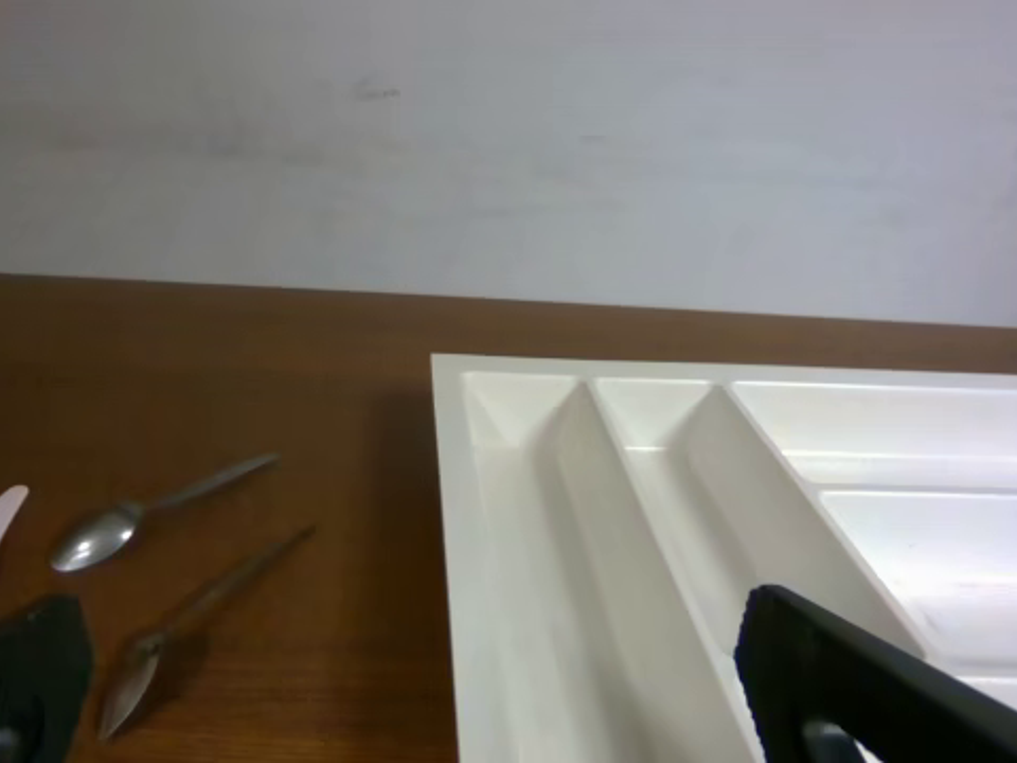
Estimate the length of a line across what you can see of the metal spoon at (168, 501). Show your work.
Physical size: about 12.0 cm
Endpoints: (52, 560), (262, 455)
Size in pixels = sqrt((262 - 52)^2 + (560 - 455)^2) = 235 px
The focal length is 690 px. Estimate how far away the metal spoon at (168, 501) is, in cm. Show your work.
Depth = focal length * physical size / size in pixels = 690 * 12.0 / 235 = 35.2 cm
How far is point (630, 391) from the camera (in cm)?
41.3
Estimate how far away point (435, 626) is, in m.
0.307
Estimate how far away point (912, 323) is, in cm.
62.8
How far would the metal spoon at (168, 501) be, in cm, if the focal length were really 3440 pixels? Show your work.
Depth = focal length * physical size / size in pixels = 3440 * 12.0 / 235 = 175.7 cm
